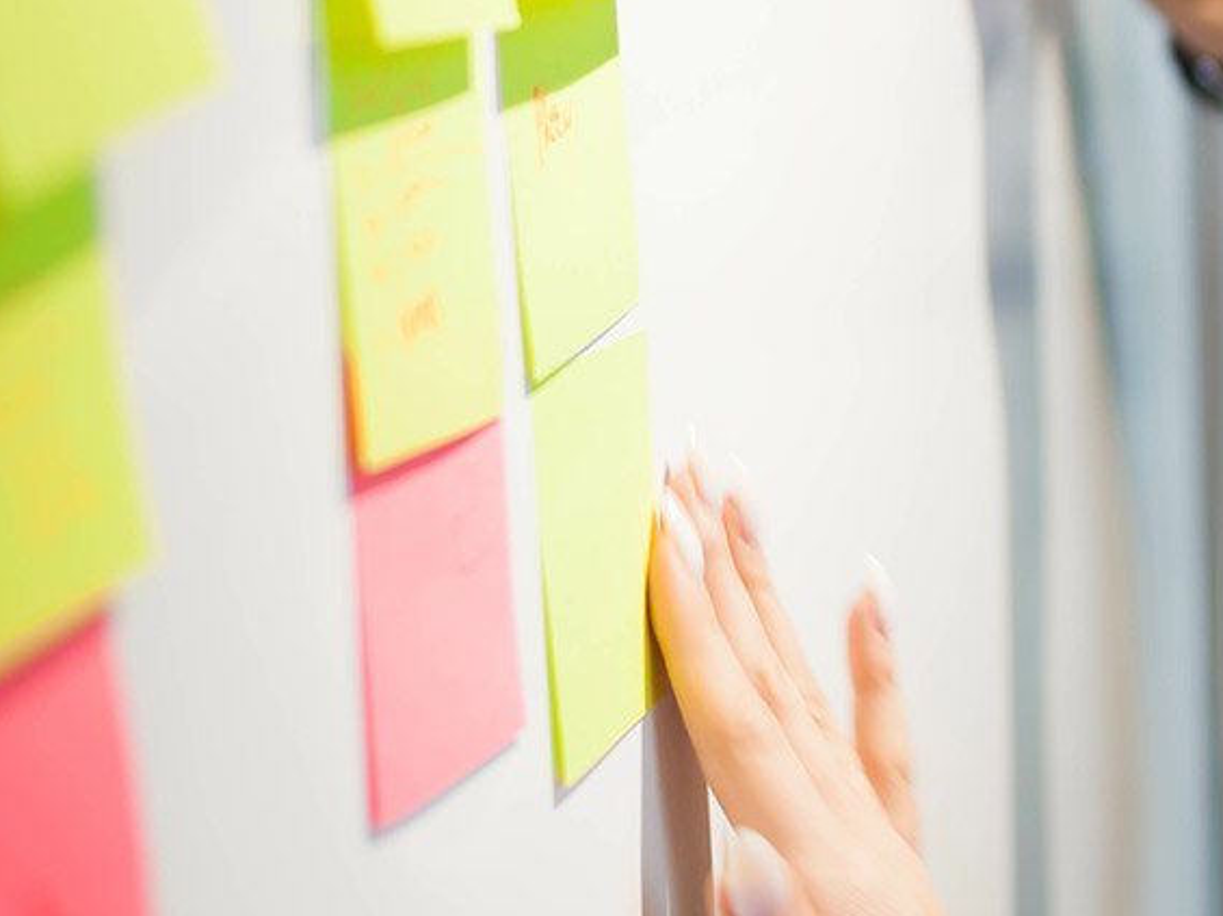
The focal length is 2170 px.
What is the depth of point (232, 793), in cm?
32.8
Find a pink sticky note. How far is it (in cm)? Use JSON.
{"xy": [438, 620], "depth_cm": 38.1}
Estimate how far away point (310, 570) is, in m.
0.345
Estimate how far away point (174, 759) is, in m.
0.315
